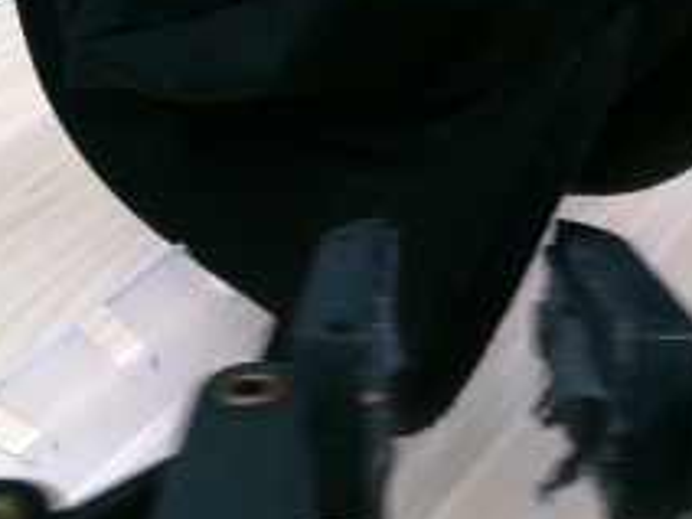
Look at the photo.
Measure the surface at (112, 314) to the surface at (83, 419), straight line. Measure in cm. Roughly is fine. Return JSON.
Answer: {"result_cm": 4}
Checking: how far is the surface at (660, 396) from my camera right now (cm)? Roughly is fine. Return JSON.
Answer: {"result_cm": 8}
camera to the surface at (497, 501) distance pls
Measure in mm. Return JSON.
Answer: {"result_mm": 236}
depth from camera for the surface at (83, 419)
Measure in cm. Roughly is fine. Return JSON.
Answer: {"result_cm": 24}
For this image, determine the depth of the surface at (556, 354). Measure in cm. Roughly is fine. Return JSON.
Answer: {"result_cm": 9}
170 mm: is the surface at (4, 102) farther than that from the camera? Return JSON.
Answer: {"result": true}
